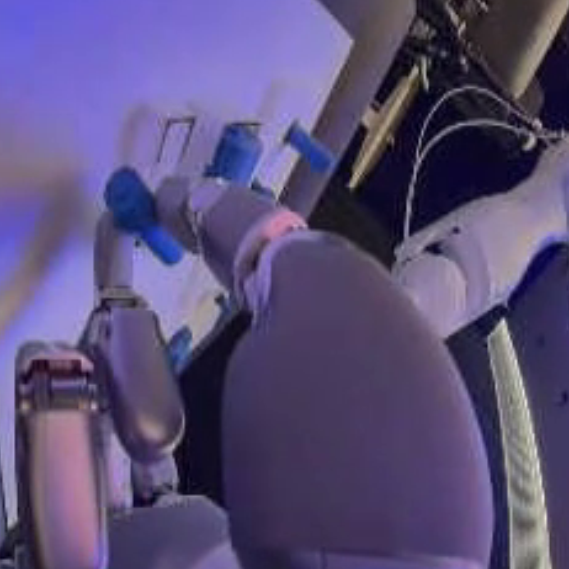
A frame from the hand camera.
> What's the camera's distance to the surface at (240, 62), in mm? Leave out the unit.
159
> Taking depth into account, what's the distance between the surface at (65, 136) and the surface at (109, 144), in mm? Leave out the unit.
22
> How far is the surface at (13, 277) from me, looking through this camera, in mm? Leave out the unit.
94
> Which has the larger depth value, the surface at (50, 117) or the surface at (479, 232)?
surface at (479, 232)
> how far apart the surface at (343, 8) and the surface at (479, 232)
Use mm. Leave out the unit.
276
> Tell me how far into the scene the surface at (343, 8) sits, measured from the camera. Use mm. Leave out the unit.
246
